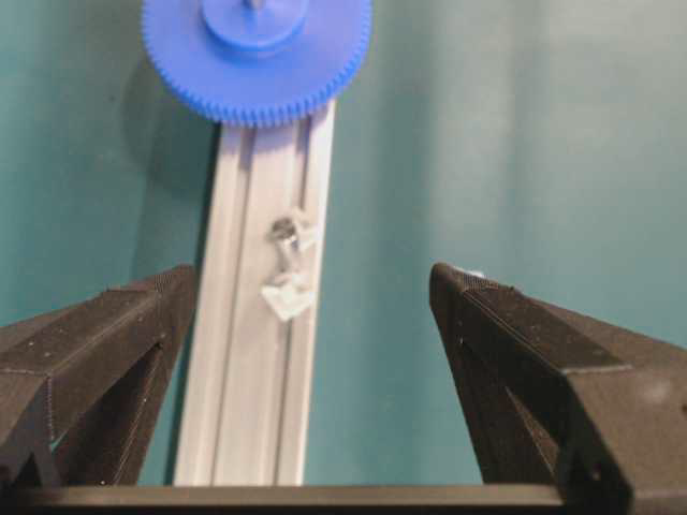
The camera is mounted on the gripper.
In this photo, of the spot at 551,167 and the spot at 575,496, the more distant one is the spot at 551,167.
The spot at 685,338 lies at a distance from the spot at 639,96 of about 15.0 cm.
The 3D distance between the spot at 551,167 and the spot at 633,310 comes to 9.3 cm.
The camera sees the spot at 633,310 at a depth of 36.7 cm.
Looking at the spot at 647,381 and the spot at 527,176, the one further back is the spot at 527,176.
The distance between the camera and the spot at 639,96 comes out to 41.2 cm.
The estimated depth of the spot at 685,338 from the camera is 36.1 cm.
